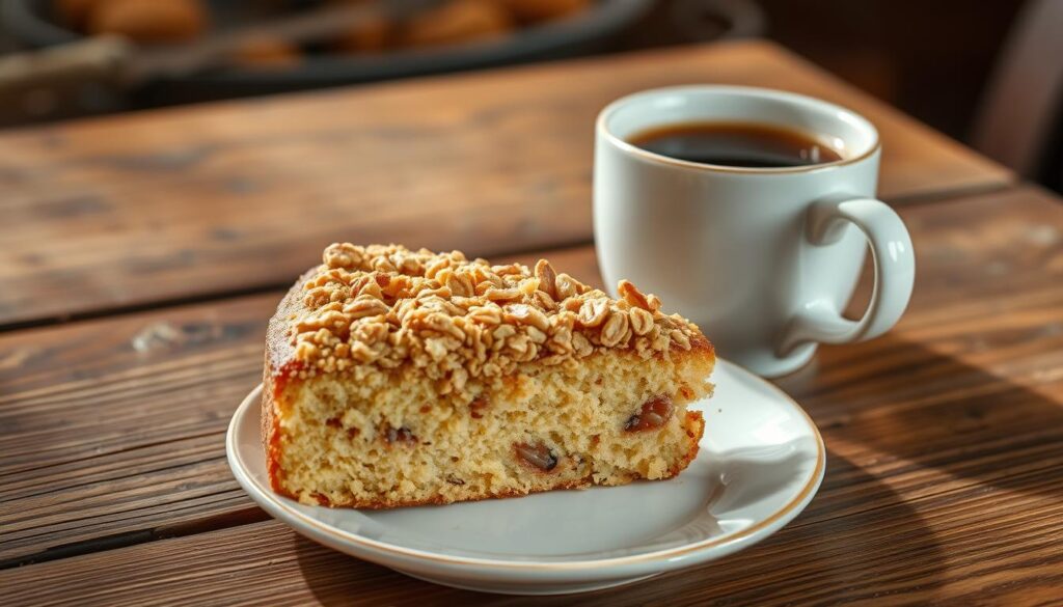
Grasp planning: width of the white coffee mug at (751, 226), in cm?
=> 7.9cm
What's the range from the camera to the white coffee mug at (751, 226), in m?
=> 0.535m
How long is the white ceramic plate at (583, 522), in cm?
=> 14.9cm
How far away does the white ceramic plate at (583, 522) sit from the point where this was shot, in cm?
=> 46.8cm
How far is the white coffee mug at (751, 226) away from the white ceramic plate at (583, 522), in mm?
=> 119mm
